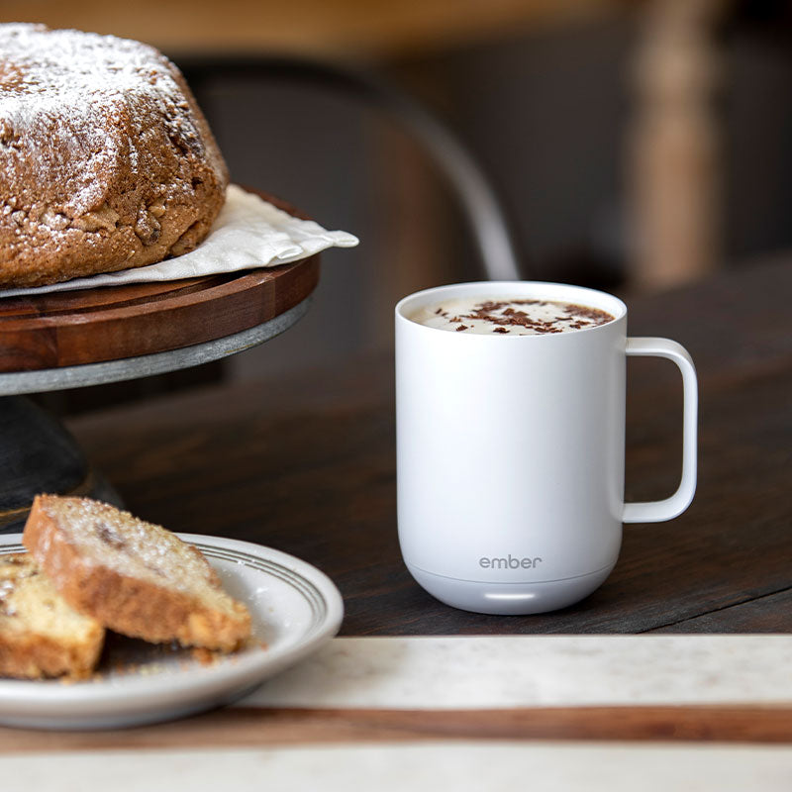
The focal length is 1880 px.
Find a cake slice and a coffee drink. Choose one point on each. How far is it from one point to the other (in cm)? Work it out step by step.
Cake slice: pixel (133, 574), depth ≈ 58.6 cm
Coffee drink: pixel (508, 316), depth ≈ 66.2 cm
Difference in the image plane ≈ 14.8 cm
Depth difference = 66.2 − 58.6 = 7.6 cm
Distance = √(difference in the image plane² + depth difference²) = √(14.8² + 7.6²) = 16.6 cm
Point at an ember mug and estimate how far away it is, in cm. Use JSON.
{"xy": [518, 442], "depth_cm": 63.6}
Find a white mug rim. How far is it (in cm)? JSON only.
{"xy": [511, 286], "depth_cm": 68.5}
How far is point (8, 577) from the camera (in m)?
0.625
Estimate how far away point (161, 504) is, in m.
0.783
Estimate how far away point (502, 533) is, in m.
0.646
